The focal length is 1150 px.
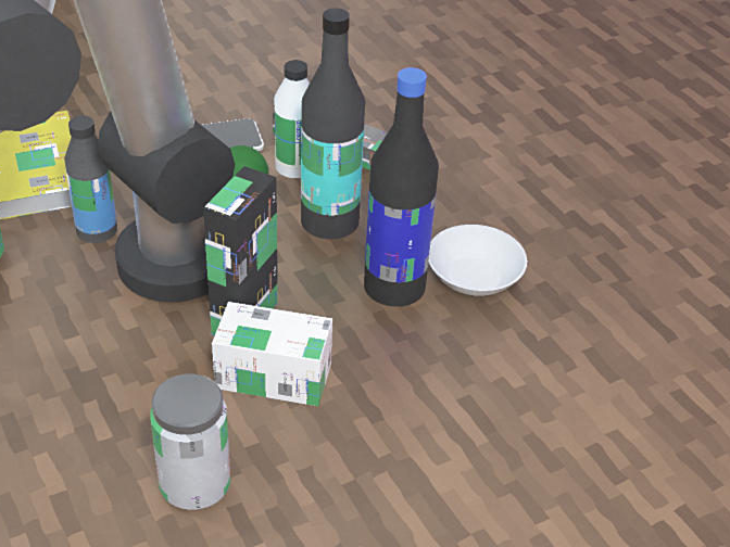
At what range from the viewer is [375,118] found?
167.2 centimetres

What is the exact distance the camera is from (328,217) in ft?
4.746

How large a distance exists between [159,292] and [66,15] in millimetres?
702

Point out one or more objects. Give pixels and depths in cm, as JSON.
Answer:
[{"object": "jar", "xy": [190, 441], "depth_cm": 107.7}, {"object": "bowl", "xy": [477, 259], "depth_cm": 144.8}, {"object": "bottle", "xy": [401, 201], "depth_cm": 127.5}, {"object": "book", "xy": [29, 168], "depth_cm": 150.6}]

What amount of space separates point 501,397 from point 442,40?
2.472ft

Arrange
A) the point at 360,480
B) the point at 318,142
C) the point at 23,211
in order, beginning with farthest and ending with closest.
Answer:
1. the point at 23,211
2. the point at 318,142
3. the point at 360,480

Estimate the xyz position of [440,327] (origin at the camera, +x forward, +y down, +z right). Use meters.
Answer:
(1.363, 0.063, 0.089)

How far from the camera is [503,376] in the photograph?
1309mm

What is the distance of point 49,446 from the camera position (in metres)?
1.205

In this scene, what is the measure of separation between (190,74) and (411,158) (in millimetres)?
607

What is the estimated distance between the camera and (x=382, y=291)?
1.372 m

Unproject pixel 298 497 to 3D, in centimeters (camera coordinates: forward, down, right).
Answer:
(117.2, 22.8, -6.8)

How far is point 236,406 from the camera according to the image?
125.8cm

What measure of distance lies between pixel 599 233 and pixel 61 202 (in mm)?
699

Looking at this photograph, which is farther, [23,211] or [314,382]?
[23,211]

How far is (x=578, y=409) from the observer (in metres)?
1.277

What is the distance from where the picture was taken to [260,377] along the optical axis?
124.8 centimetres
